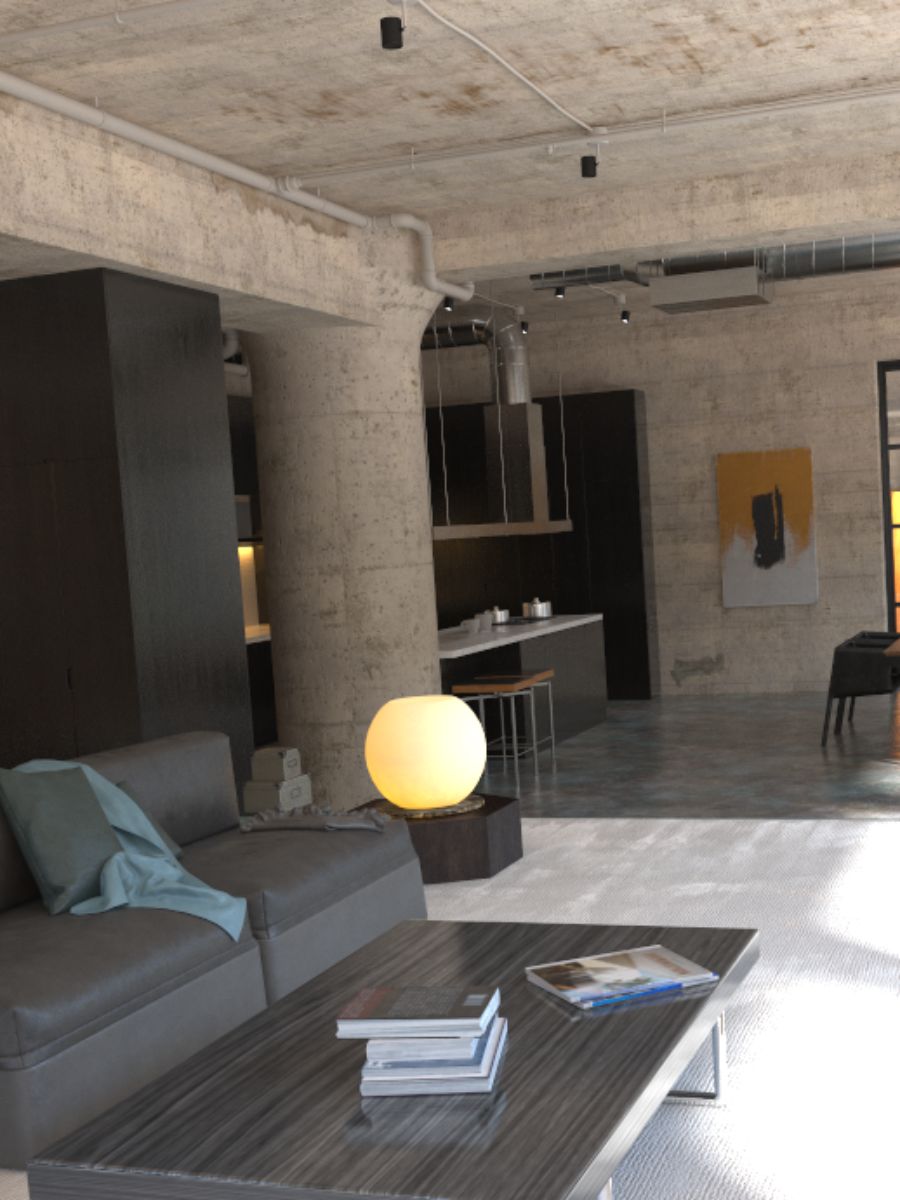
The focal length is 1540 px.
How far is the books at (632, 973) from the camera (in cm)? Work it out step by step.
Edges: (536, 986), (703, 968)
True span ≈ 35.4 cm
Span in the image = √((703 − 536)² + (986 − 968)²) = 168 px
Distance = focal length × true span ÷ span in the image = 1540 × 35.4 ÷ 168 = 324.5 cm
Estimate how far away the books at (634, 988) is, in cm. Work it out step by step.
Edges: (526, 975), (714, 987)
True span ≈ 39.7 cm
Span in the image = √((714 − 526)² + (987 − 975)²) = 188 px
Distance = focal length × true span ÷ span in the image = 1540 × 39.7 ÷ 188 = 325.2 cm
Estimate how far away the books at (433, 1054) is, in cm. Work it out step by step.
Edges: (360, 1092), (508, 1035)
True span ≈ 28.7 cm
Span in the image = √((508 − 360)² + (1092 − 1035)²) = 159 px
Distance = focal length × true span ÷ span in the image = 1540 × 28.7 ÷ 159 = 278.0 cm
